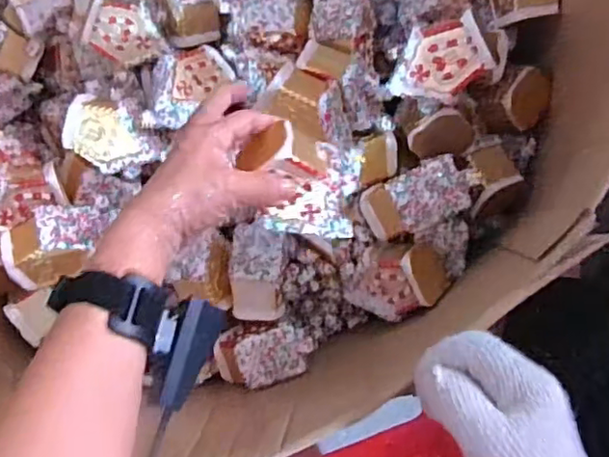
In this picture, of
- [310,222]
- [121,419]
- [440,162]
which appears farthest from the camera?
[440,162]

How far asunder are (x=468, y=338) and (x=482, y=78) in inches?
11.44

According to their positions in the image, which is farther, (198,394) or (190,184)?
(198,394)

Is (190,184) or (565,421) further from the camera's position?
(190,184)

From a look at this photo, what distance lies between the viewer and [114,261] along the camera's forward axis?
35.0cm

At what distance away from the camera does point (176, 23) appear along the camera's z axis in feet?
1.956

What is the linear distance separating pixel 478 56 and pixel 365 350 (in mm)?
301

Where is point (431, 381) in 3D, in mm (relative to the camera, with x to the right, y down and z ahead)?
(75, 91, 372)

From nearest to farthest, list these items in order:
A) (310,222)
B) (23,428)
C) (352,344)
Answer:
(23,428)
(310,222)
(352,344)

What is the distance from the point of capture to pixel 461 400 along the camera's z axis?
355mm

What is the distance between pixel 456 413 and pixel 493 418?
0.021 metres

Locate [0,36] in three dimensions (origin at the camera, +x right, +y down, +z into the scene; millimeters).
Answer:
(-313, -198, 613)

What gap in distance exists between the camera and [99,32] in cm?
56.7

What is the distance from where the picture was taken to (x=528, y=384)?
1.146 ft

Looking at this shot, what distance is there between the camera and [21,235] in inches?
21.00

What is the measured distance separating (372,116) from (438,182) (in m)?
0.089

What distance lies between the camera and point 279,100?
0.493 metres

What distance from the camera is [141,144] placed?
1.768 feet

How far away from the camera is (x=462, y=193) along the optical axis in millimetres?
518

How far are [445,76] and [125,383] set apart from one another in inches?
13.67

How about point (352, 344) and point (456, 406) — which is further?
point (352, 344)

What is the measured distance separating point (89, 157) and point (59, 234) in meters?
0.077

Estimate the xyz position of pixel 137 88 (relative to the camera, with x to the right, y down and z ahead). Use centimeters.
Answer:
(-16.6, -13.9, 59.8)
